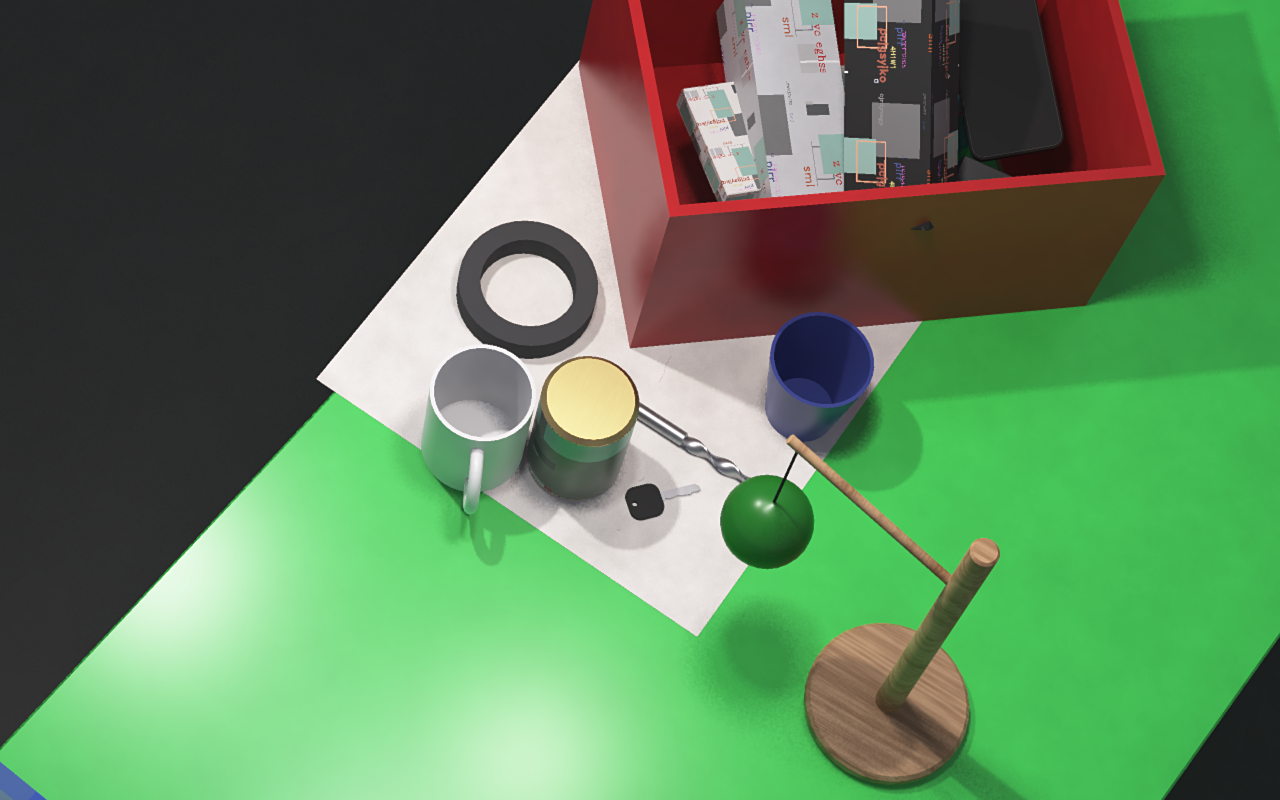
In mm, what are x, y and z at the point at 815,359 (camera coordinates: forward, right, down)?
(2284, 138, -32)

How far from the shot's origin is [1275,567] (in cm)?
229.9

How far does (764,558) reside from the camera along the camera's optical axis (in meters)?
2.037

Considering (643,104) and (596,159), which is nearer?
(643,104)

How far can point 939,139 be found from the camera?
218.8 cm

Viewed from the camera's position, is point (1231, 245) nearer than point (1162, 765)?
No

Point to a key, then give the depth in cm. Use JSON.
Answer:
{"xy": [652, 499], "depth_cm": 224.8}

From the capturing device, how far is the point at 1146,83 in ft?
8.118

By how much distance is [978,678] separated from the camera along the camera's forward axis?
2.226m

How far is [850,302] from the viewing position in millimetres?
2293

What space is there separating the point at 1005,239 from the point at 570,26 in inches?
53.92

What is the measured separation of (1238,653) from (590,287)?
0.580m

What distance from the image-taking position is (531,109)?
345.7 centimetres

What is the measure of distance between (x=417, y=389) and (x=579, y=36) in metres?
1.322

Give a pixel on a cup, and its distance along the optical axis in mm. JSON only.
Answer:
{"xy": [815, 374], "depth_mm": 2300}

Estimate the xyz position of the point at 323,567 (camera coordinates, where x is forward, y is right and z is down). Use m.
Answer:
(2.192, -0.238, 0.126)

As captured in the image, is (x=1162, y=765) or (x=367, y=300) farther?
(x=367, y=300)

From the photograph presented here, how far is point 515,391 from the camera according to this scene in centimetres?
221.6

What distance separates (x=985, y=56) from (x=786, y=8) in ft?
0.556
